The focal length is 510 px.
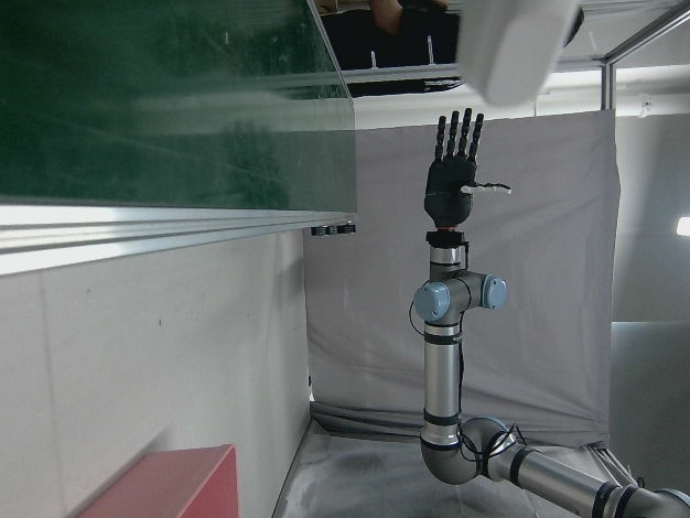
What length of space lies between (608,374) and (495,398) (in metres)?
0.347

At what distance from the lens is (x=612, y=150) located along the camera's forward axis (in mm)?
1494

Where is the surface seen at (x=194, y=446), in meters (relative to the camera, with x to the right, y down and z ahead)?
(-0.221, 0.277, 0.748)

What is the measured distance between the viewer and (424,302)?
42.19 inches

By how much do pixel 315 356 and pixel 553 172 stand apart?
3.055ft

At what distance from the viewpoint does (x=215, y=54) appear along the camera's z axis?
0.933ft

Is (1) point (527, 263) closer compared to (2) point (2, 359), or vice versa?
(2) point (2, 359)

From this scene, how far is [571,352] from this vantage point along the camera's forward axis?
61.04 inches

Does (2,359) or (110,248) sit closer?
(110,248)

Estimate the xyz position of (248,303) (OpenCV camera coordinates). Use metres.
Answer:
(-0.195, 0.091, 1.030)

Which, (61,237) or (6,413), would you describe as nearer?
(61,237)

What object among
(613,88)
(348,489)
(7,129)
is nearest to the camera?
(7,129)

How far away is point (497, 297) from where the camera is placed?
1.147 meters

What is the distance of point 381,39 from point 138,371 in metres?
1.449

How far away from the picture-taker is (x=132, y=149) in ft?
0.631

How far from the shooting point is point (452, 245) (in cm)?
117.6

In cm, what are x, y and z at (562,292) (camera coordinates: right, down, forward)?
(65.8, 10.2, 153.5)

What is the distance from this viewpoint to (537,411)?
1.582 meters

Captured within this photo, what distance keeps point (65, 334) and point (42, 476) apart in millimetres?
121

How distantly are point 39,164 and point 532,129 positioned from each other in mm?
1541

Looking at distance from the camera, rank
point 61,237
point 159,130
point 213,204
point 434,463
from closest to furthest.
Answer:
point 61,237 < point 159,130 < point 213,204 < point 434,463

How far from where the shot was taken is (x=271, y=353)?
120.3cm

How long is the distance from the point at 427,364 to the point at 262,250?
1.465 ft
